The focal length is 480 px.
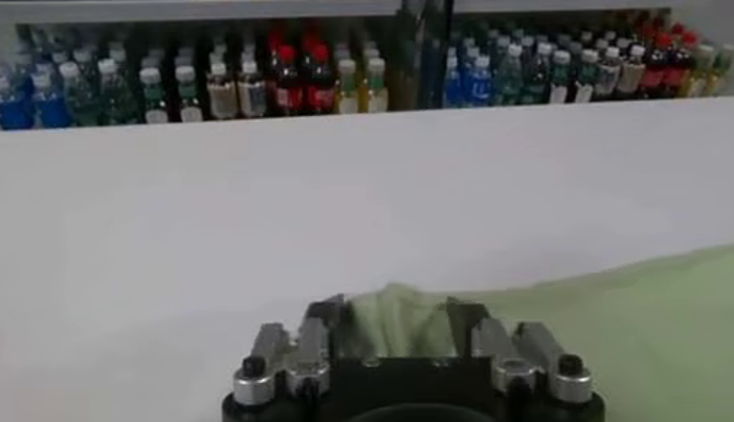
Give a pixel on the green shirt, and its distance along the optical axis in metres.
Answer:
[659,338], 0.237 metres

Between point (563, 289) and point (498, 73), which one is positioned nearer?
point (563, 289)

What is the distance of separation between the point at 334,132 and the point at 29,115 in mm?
957

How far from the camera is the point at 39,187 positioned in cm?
30.7

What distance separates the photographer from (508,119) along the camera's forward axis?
413 mm

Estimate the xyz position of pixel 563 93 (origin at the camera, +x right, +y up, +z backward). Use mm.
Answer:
(512, 306, -1235)

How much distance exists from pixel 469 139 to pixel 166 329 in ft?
0.857

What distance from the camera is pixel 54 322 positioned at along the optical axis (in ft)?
0.745

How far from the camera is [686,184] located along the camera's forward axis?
345mm

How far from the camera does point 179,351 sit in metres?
0.218

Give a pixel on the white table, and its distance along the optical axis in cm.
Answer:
(195, 244), 27.4 cm

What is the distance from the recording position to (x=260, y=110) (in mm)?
1112

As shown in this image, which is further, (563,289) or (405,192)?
(405,192)

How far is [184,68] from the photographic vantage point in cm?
104.9

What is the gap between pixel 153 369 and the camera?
21.0 cm

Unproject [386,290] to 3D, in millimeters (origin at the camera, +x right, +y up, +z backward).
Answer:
(10, -41, -251)

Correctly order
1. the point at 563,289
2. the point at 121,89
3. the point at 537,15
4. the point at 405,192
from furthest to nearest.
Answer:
the point at 537,15 → the point at 121,89 → the point at 405,192 → the point at 563,289

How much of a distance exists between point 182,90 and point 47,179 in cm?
80.5

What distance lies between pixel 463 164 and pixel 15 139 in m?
0.334
